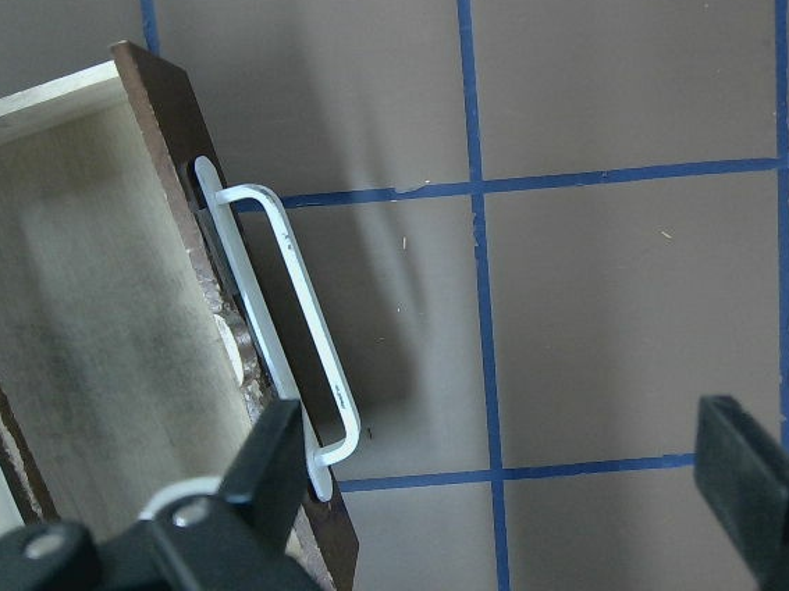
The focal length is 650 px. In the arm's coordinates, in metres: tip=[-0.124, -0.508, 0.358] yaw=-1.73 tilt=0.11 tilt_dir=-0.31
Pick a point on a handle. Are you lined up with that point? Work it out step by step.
Handle: at (220, 198)
Where the gripper would land: (470, 261)
Gap right in the picture ≈ -0.136 m
Gap up in the picture ≈ 0.052 m
Picture right, in the arm's axes = (cos(yaw), sin(yaw)) = (cos(-1.73), sin(-1.73)) = (-0.159, -0.987)
Picture up, in the arm's axes = (-sin(yaw), cos(yaw)) = (0.987, -0.159)
Move = gap right × picture right + gap up × picture up = -0.136 × (-0.159, -0.987) + 0.052 × (0.987, -0.159) = (0.073, 0.126) m
Goal = tip + move = (-0.124, -0.508) + (0.073, 0.126) = (-0.051, -0.382) m
Distance to move = √(0.073² + 0.126²) = 0.146 m
Lined up (within 0.02 m)? 0.146 ≥ 0.02, so no
